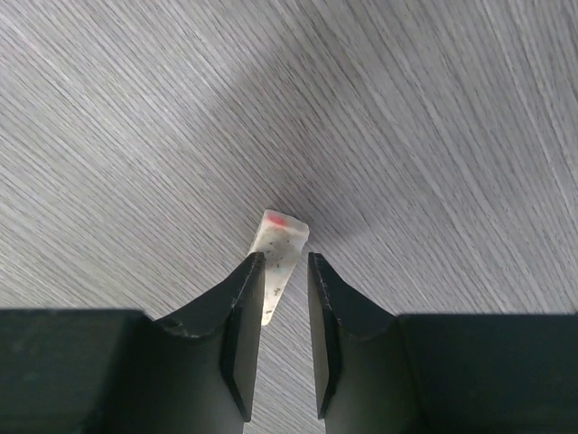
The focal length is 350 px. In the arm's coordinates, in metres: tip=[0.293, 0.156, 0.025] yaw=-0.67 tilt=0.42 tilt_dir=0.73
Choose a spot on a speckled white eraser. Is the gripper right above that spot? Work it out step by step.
Speckled white eraser: at (282, 235)
Going straight down, the gripper lands at: (283, 257)
Gap right in the picture ≈ 0.001 m
Gap up in the picture ≈ 0.011 m
Picture right, in the arm's axes = (cos(yaw), sin(yaw)) = (cos(-0.67), sin(-0.67)) = (0.784, -0.621)
Picture up, in the arm's axes = (-sin(yaw), cos(yaw)) = (0.621, 0.784)
Move = gap right × picture right + gap up × picture up = 0.001 × (0.784, -0.621) + 0.011 × (0.621, 0.784) = (0.008, 0.008) m
New position = tip + move = (0.293, 0.156) + (0.008, 0.008) = (0.301, 0.164) m
Length of the move = √(0.008² + 0.008²) = 0.011 m
Lined up (within 0.02 m)? 0.011 < 0.02, so yes
